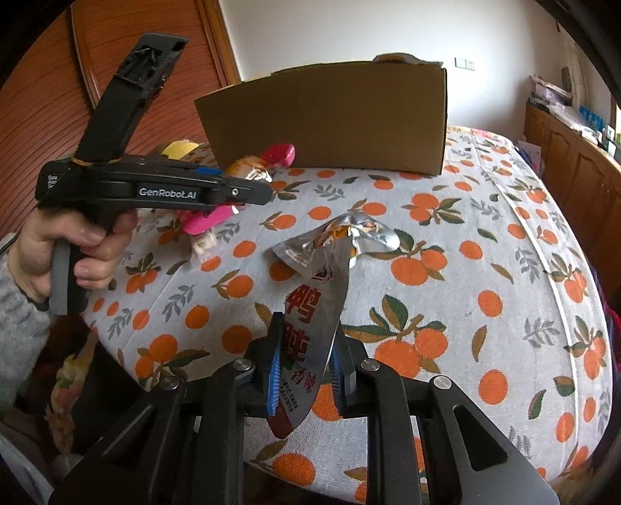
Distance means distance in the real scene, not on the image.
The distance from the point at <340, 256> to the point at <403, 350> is 6.7cm.
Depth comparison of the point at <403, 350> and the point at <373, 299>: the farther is the point at <373, 299>.
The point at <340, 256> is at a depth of 10.1cm.
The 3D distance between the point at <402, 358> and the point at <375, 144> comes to 21.2cm.
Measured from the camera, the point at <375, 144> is 22.9cm away.
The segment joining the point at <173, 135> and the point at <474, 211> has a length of 103.8cm.
